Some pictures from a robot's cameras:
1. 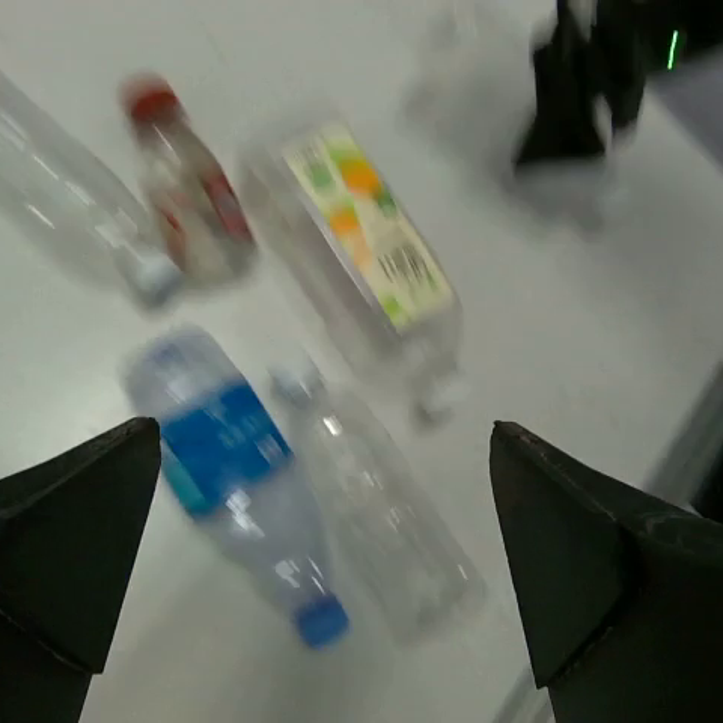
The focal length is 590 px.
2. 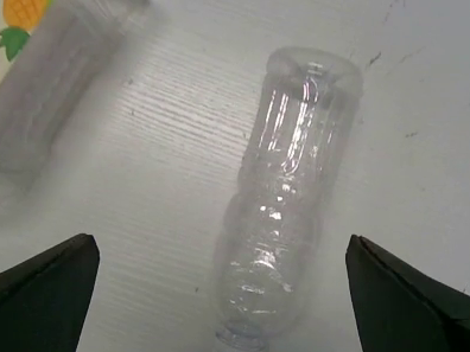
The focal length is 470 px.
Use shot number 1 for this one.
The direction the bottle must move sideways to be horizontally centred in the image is right.
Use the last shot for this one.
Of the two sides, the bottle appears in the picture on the right.
